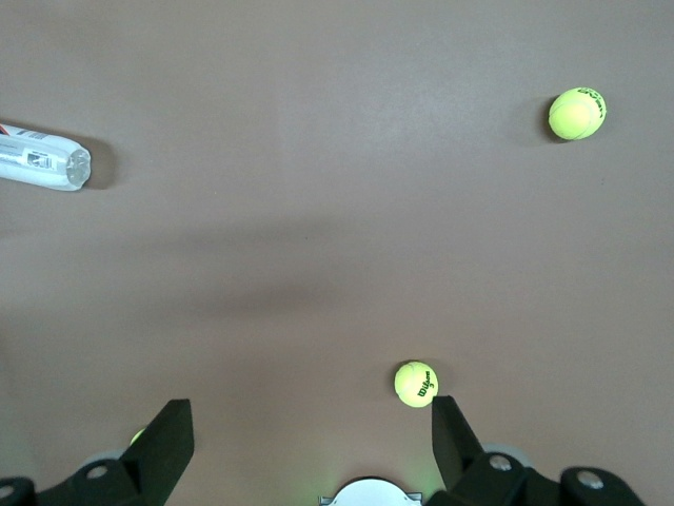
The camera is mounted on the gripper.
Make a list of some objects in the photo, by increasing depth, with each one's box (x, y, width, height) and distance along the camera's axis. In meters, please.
- yellow tennis ball: [549, 87, 58, 53]; 0.527 m
- clear plastic bottle: [0, 124, 91, 67]; 0.561 m
- yellow tennis ball: [395, 362, 43, 46]; 0.624 m

